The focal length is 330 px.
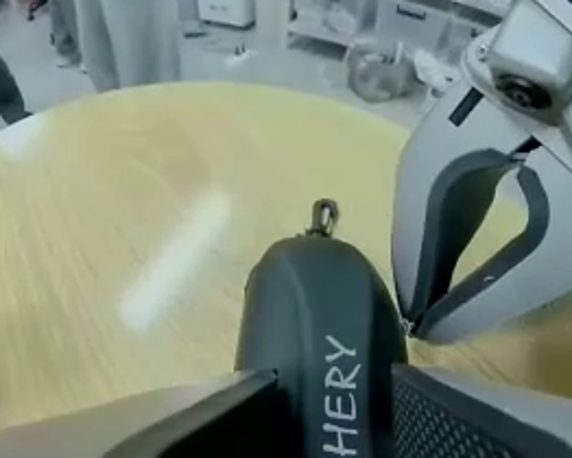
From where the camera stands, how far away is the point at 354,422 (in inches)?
4.19

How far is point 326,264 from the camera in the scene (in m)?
0.146

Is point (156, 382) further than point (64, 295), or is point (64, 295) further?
point (64, 295)

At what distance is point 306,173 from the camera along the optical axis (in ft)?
0.823

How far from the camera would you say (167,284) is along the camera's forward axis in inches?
7.54

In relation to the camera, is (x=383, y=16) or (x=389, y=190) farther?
(x=383, y=16)

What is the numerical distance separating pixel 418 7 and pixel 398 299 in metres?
2.022

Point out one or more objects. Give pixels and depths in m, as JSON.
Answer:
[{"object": "table", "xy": [53, 208], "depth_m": 0.224}]

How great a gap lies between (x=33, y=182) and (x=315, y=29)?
7.089ft

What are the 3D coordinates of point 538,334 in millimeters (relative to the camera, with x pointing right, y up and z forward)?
(155, -70, 167)

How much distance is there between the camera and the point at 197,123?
0.946 ft

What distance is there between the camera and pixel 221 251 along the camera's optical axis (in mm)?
206

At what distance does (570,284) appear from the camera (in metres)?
0.089

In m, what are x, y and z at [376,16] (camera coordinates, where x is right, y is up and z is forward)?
(0.519, 1.294, 1.711)

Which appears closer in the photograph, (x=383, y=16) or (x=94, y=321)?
(x=94, y=321)

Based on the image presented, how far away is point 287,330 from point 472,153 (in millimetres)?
103

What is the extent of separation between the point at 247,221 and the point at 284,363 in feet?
0.368

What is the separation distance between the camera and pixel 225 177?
9.70 inches
